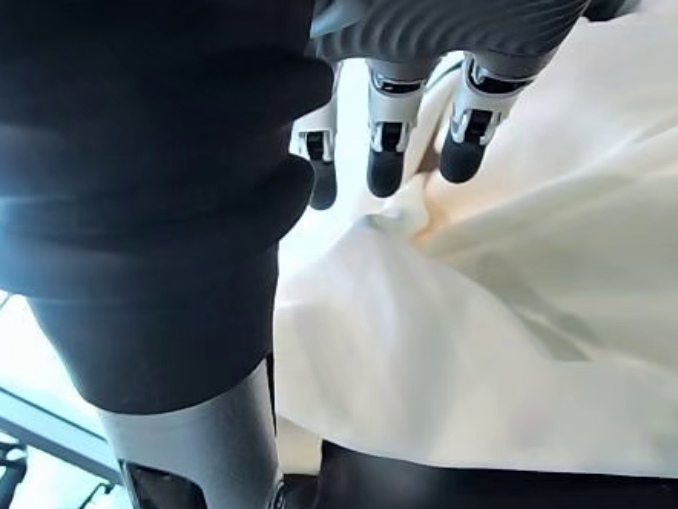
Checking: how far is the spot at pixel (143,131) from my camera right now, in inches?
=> Looks like 1.9 in.
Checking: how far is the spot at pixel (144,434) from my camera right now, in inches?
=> Looks like 2.9 in.
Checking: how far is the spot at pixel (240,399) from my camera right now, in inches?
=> Looks like 3.1 in.
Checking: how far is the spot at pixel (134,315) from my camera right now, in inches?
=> Looks like 2.4 in.
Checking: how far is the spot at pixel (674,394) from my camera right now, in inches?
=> Looks like 5.6 in.
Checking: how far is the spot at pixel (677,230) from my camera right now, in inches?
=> Looks like 6.0 in.
